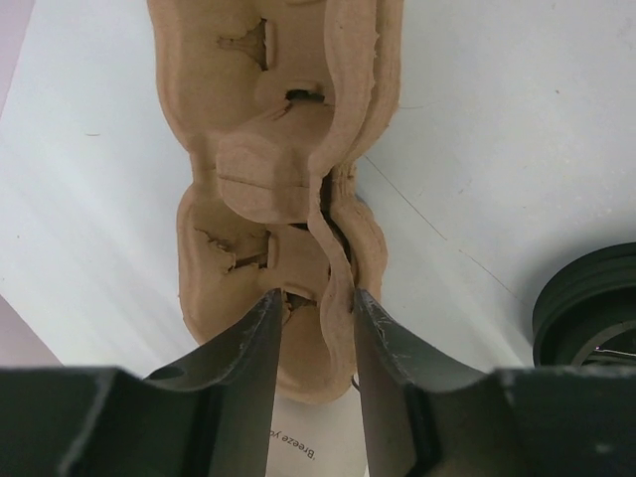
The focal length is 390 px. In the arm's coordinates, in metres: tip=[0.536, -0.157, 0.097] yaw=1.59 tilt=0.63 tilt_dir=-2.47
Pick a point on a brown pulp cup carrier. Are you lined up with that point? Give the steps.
Brown pulp cup carrier: pixel (279, 89)
Going straight down, the gripper lands at: (375, 228)
Offset right in the picture ≈ -0.027 m
Offset up in the picture ≈ 0.071 m
Picture right, in the arm's axes = (cos(yaw), sin(yaw)) = (cos(1.59), sin(1.59)) = (-0.019, 1.000)
Picture up, in the arm's axes = (-sin(yaw), cos(yaw)) = (-1.000, -0.019)
Move = offset right × picture right + offset up × picture up = -0.027 × (-0.019, 1.000) + 0.071 × (-1.000, -0.019) = (-0.070, -0.028) m
Goal = tip + move = (0.536, -0.157) + (-0.070, -0.028) = (0.466, -0.185) m
Distance to move = √((-0.070)² + (-0.028)²) = 0.075 m
Lined up (within 0.02 m)? 0.075 ≥ 0.02, so no
